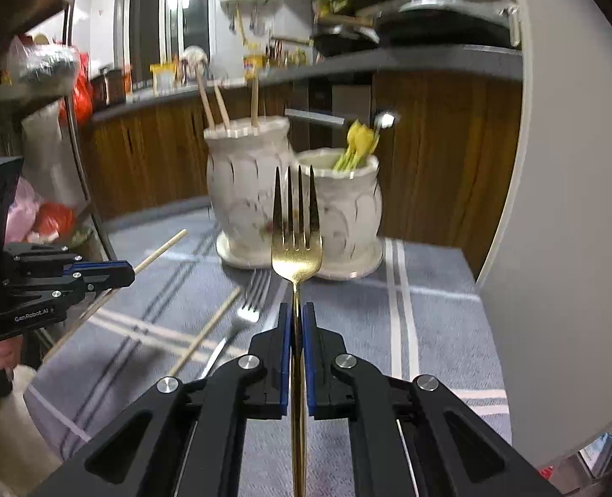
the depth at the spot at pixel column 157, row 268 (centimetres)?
Around 29.2 cm.
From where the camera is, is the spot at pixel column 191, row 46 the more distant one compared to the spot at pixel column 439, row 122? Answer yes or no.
Yes.
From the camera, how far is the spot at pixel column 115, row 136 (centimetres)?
Around 111.1 cm.
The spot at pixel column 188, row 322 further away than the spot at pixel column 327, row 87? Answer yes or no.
No.
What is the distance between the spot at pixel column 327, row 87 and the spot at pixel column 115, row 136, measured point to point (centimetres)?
Around 125.5 cm.
